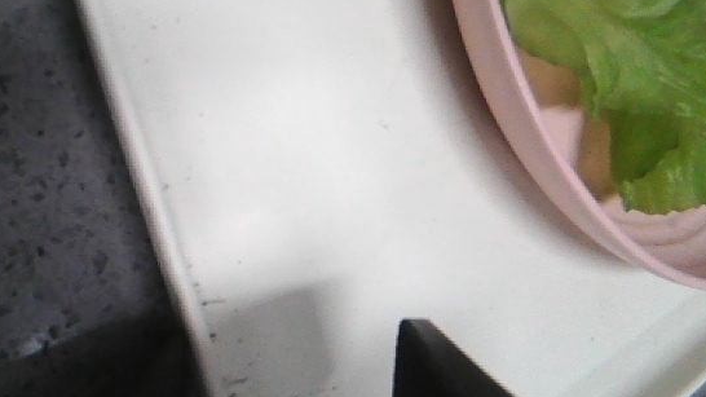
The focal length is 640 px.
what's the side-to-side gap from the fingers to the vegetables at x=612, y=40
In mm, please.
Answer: 85 mm to the right, roughly.
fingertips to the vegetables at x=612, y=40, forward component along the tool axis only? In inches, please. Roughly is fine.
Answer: 3 in along the approach axis.
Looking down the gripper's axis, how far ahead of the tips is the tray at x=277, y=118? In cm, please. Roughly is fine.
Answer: Estimated 4 cm.
